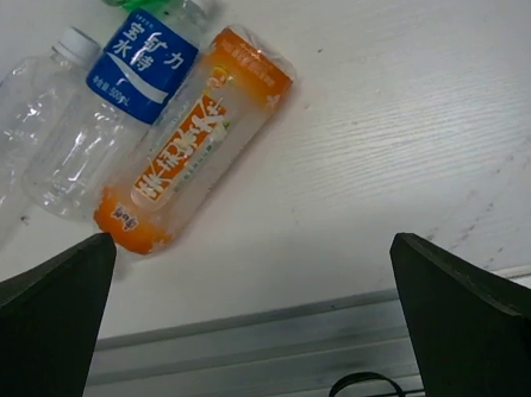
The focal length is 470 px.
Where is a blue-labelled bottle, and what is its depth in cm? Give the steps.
Pixel: (147, 60)
Edges: (90, 70), (158, 115)
Apparent span = √((158 - 90)² + (115 - 70)²) = 82 px
True span ≈ 5.7 cm
Distance from the camera = focal length × true span / apparent span = 470 × 5.7 / 82 = 32.7 cm
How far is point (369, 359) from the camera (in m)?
0.346
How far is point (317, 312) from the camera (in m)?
0.356
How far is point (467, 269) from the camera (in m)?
0.108
